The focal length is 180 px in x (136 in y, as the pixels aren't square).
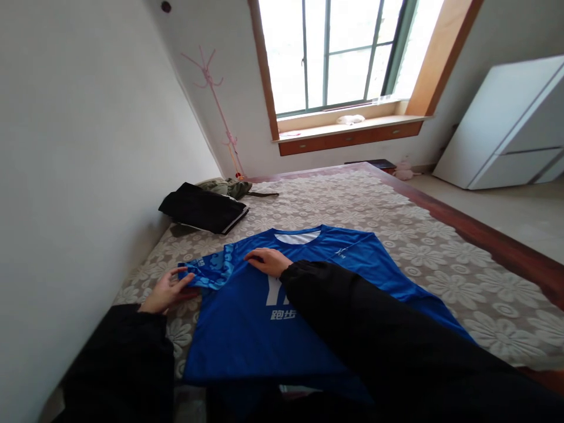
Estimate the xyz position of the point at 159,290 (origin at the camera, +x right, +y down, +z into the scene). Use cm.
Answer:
(-26.6, 22.8, 37.2)

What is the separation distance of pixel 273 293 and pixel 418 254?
1.275ft

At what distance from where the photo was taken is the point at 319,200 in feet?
2.51

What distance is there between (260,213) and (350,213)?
33.2cm

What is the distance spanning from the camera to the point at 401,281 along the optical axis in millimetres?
433

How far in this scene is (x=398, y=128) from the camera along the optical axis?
2.06 metres

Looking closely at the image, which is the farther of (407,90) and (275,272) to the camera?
(407,90)

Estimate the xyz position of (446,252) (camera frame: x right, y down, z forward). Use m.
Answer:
(0.410, 0.139, 0.508)

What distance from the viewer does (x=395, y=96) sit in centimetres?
218.5

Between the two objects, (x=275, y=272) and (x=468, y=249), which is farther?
(x=468, y=249)

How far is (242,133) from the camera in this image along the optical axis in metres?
1.66

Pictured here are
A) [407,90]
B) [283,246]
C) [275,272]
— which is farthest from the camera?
[407,90]

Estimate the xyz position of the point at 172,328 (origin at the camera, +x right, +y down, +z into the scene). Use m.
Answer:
(-0.240, 0.342, 0.381)

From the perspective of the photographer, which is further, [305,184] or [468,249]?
[305,184]

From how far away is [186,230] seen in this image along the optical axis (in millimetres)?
681

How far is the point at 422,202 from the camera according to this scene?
703 millimetres

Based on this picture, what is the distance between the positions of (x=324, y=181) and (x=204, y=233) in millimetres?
638

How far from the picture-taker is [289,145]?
198.0cm

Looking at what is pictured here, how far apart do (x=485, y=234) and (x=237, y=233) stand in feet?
2.32

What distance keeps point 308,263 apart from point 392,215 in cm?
39.5

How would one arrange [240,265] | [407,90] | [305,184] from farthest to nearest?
1. [407,90]
2. [305,184]
3. [240,265]

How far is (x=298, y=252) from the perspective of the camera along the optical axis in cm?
53.2

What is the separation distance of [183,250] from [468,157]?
260.0 cm
